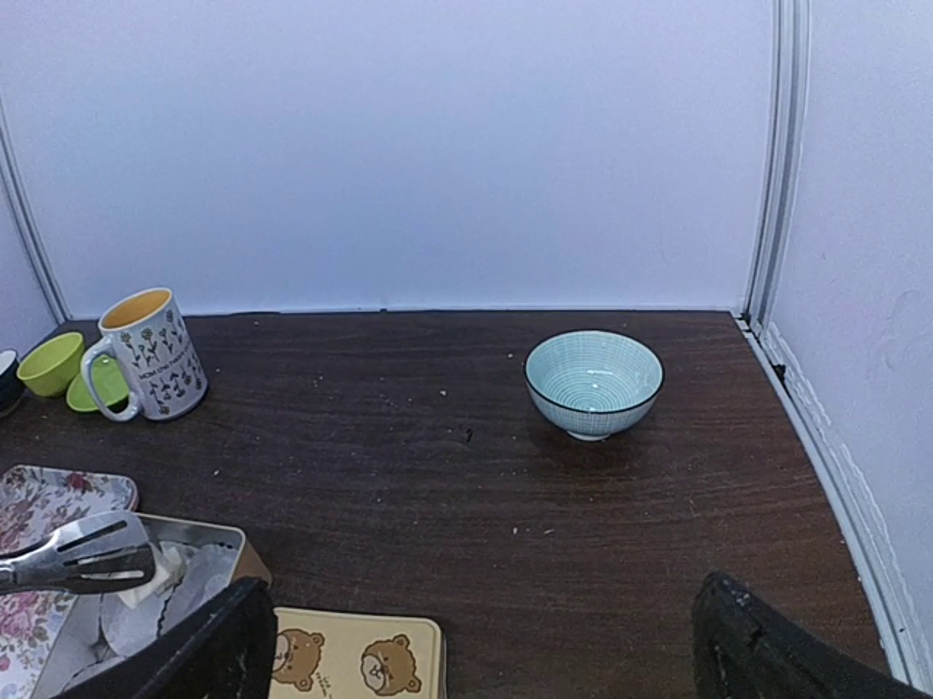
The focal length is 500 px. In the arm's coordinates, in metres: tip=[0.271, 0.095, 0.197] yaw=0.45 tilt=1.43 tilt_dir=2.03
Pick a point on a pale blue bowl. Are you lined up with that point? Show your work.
Pale blue bowl: pixel (594, 382)
Where the gripper would land if it went straight down: below the picture
Offset right in the picture ≈ 0.089 m
Offset up in the picture ≈ 0.291 m
Picture right, in the arm's axes = (cos(yaw), sin(yaw)) = (cos(0.45), sin(0.45)) = (0.900, 0.435)
Picture up, in the arm's axes = (-sin(yaw), cos(yaw)) = (-0.435, 0.900)
Move = offset right × picture right + offset up × picture up = 0.089 × (0.900, 0.435) + 0.291 × (-0.435, 0.900) = (-0.046, 0.301) m
Goal = tip + move = (0.271, 0.095) + (-0.046, 0.301) = (0.225, 0.396) m
Distance to move = √((-0.046)² + 0.301²) = 0.304 m
Lined up (within 0.02 m)? 0.304 ≥ 0.02, so no
